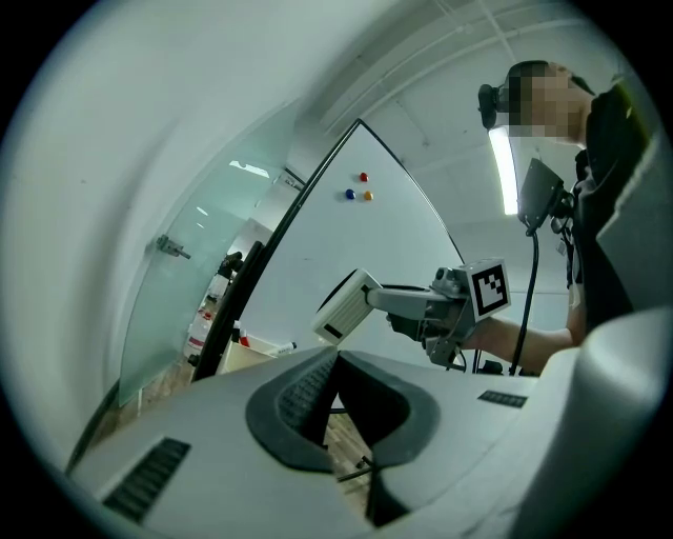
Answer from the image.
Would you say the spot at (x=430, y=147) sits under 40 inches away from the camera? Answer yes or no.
No
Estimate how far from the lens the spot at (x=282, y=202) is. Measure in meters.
I'd estimate 2.905 meters.
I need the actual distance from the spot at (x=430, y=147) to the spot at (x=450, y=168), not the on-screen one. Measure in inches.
Best guess: 19.3 inches.
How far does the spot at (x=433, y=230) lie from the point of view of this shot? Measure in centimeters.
About 63.8 centimeters from the camera.
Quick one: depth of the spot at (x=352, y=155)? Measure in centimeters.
That's 40.7 centimeters.
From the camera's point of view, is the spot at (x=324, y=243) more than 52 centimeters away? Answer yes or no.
No
